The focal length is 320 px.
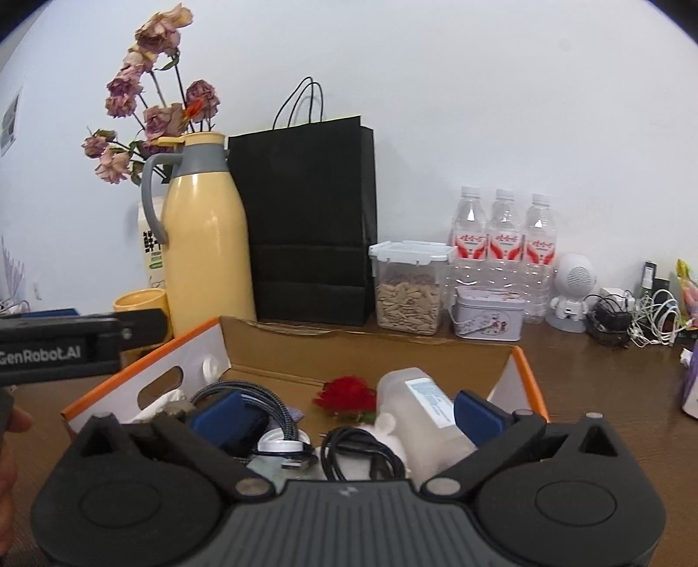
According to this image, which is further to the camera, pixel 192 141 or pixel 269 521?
pixel 192 141

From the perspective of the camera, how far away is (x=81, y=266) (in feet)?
2.753

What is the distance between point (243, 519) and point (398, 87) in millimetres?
624

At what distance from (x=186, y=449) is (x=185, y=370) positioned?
274mm

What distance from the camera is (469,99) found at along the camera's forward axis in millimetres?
450

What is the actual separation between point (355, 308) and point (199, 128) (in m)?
0.408

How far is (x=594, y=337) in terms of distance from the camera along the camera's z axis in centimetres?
44.3

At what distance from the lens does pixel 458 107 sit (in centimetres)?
46.1

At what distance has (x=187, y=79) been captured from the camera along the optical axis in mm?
546

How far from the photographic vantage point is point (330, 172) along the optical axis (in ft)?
1.481

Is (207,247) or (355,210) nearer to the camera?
(207,247)

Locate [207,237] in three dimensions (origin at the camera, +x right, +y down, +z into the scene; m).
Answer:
(-0.192, -0.105, 0.400)

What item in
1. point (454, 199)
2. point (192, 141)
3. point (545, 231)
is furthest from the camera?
point (454, 199)

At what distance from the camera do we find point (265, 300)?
1.818ft

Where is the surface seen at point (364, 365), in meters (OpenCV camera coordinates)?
(0.014, 0.050, 0.325)

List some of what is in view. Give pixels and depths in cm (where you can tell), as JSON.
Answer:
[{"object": "pale plastic bottle", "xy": [418, 405], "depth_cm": 20.8}, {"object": "red rose", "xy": [346, 394], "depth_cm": 27.0}, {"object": "blue pouch", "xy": [230, 418]}]

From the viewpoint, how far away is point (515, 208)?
0.491 m

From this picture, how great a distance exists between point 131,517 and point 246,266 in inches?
17.81
